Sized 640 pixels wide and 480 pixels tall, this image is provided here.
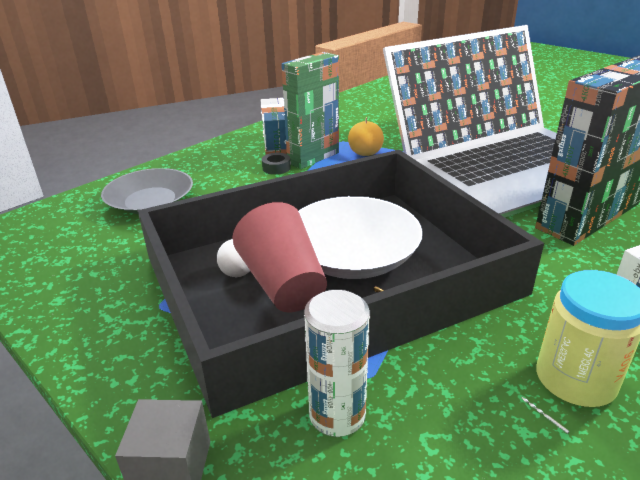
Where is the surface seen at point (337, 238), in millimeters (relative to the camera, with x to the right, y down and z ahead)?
(24, -2, 756)

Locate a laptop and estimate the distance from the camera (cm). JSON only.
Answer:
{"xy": [474, 114], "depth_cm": 100.2}

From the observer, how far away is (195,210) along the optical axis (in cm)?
72.4

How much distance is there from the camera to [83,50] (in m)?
2.93

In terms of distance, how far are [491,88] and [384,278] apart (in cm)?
52.6

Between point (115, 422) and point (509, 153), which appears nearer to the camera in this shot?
point (115, 422)

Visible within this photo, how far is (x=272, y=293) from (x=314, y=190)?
0.27 m

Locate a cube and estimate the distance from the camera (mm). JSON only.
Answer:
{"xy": [164, 441], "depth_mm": 428}

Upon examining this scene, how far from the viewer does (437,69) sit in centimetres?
96.4

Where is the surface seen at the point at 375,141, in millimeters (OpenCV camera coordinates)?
(99, -176, 967)

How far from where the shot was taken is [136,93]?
123.93 inches

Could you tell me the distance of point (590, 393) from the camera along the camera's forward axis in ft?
1.64

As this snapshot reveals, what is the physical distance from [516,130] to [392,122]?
0.25 meters

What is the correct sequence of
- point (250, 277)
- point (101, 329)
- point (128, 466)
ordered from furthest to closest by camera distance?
point (250, 277) → point (101, 329) → point (128, 466)

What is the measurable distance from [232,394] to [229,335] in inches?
4.08

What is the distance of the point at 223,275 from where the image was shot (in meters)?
0.70

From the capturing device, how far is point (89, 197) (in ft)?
2.93

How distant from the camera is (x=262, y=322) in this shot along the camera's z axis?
0.62 m

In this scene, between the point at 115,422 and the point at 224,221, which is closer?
the point at 115,422
